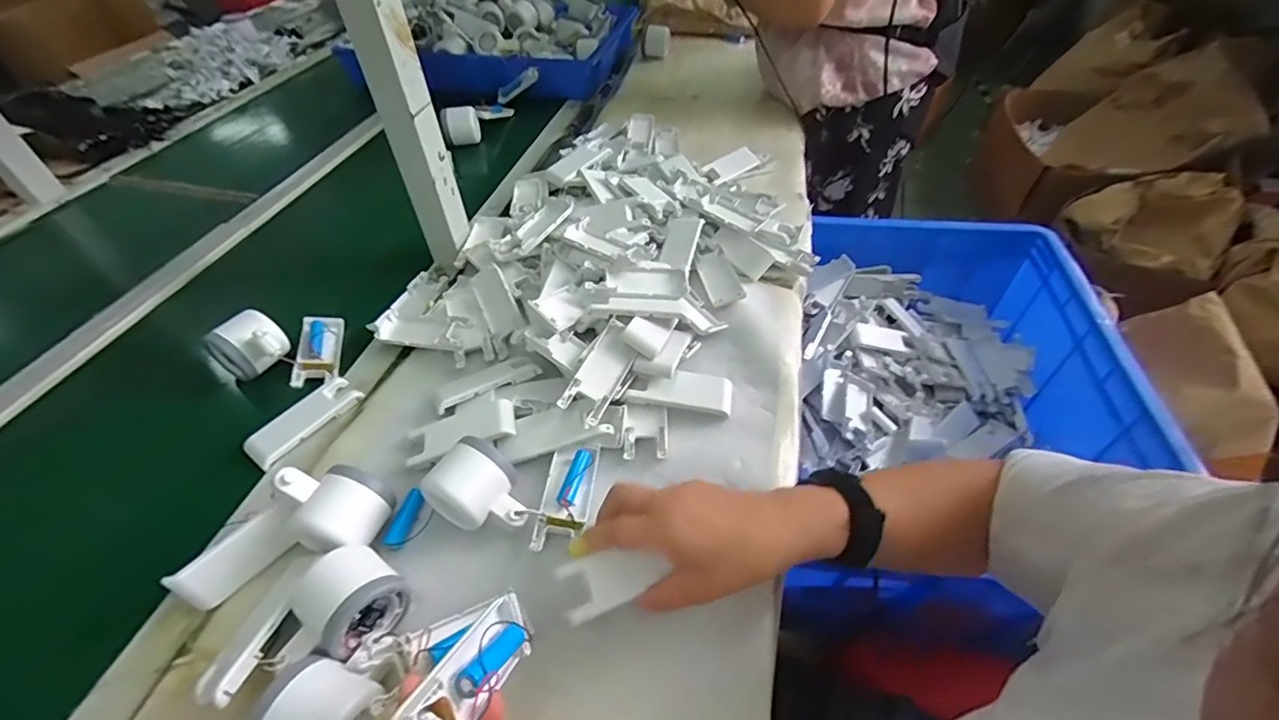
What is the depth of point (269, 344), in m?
0.533
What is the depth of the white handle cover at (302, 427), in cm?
51.8
